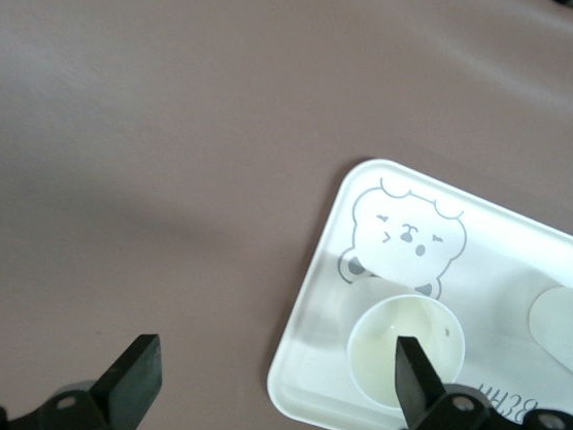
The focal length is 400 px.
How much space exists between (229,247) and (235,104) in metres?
0.112

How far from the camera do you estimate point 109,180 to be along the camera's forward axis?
0.306 meters

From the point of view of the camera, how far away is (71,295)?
1.022ft

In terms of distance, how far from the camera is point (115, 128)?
0.995 feet

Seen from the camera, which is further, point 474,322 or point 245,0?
point 474,322

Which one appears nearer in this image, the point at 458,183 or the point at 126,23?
the point at 126,23

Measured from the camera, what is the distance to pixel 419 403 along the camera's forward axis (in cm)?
11.6

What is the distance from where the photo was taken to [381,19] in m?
0.311

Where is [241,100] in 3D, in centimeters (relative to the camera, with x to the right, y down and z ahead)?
(-3.4, -8.9, 30.9)

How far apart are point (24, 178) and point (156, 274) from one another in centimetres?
11.9

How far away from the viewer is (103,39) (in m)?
0.297

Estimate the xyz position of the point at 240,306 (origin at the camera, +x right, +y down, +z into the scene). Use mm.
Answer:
(-36, 73, 322)

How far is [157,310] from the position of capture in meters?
0.317

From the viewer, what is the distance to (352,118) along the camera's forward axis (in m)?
0.316

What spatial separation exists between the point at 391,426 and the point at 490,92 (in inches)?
11.60

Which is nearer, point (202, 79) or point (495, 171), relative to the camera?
point (202, 79)

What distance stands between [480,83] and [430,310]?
193 millimetres

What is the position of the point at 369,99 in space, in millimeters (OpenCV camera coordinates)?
(67, -93, 316)

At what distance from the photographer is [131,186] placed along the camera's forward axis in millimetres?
308

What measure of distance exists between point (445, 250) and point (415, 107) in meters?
0.120

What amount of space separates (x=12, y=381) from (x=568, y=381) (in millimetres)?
464
